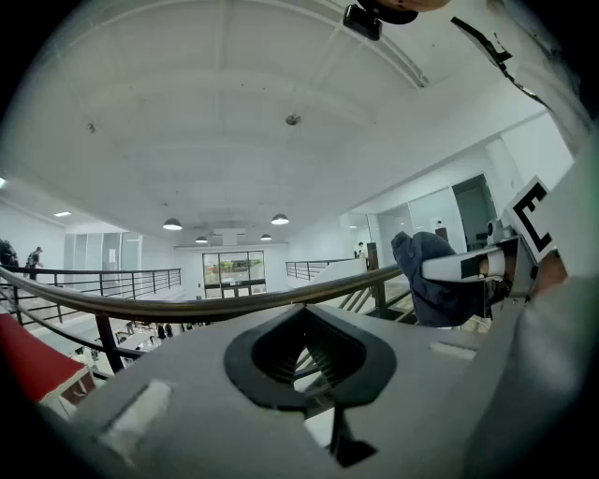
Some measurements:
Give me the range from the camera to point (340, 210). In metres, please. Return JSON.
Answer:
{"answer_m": 3.301}
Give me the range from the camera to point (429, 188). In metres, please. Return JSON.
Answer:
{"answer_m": 2.728}
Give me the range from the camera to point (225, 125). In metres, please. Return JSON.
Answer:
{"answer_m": 2.058}
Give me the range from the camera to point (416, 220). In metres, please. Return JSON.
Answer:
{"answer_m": 3.194}
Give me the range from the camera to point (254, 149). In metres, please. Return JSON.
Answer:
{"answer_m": 2.774}
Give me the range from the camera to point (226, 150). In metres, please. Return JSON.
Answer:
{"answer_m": 2.632}
